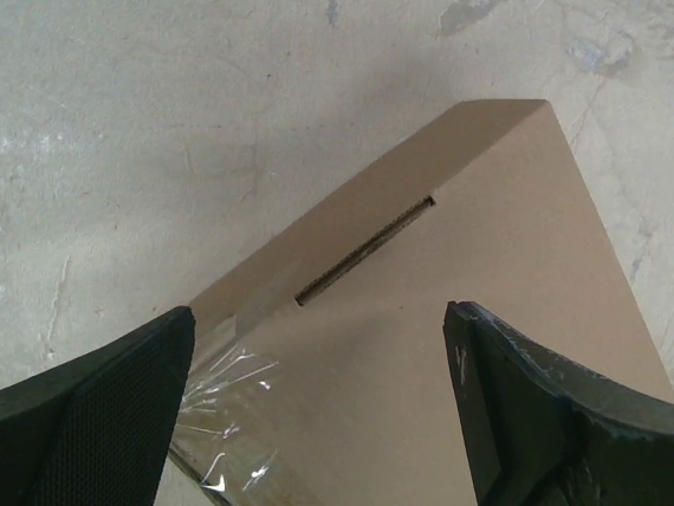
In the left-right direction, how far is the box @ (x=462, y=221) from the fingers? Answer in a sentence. To line the gripper up with the box @ (x=462, y=221), it needs to move 5 cm to the right.
